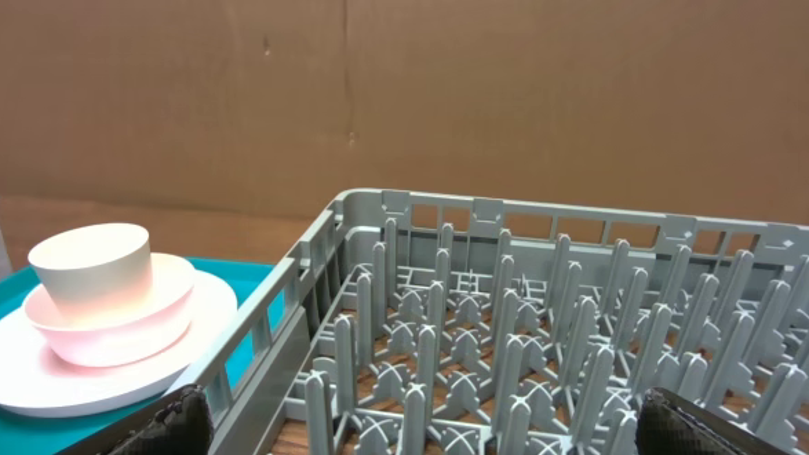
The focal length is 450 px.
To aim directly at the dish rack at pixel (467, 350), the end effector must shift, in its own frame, down.
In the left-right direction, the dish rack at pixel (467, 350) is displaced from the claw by 3.6 cm to the right.
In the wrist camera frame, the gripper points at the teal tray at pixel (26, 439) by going down.
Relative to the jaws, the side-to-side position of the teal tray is 26.0 cm to the left.
